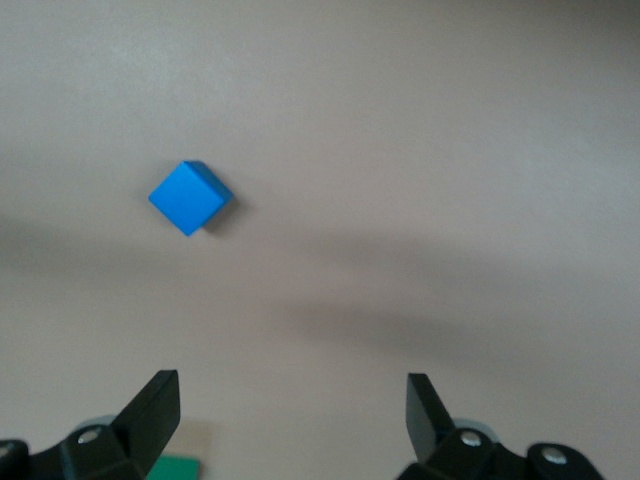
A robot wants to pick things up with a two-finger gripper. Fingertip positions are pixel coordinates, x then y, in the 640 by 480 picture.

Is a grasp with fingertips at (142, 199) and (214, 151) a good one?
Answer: Yes

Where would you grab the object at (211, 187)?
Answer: [[151, 187], [239, 204]]

